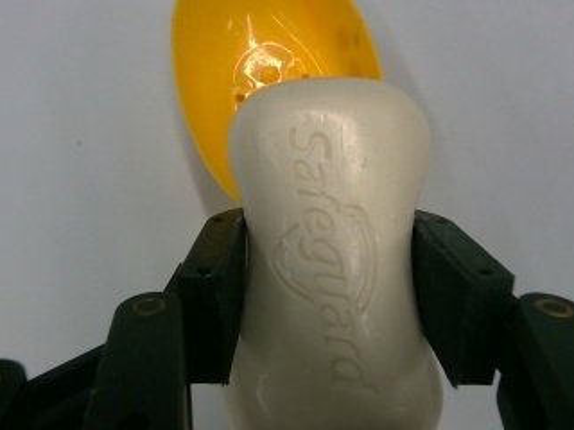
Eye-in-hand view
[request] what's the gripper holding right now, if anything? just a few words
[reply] a white bar of soap
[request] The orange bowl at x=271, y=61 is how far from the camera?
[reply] Looks like 15.7 centimeters.
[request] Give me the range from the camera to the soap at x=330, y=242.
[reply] 8.0 centimeters or so.
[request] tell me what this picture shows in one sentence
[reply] a dark gripper has a white safeguard soap bar between its fingers, with a shiny yellow-orange dish behind it on a pale surface.
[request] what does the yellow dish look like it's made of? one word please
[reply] plastic
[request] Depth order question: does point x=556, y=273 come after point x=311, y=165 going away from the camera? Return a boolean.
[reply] true
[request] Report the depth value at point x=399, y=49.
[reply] I'd estimate 20.7 centimeters.
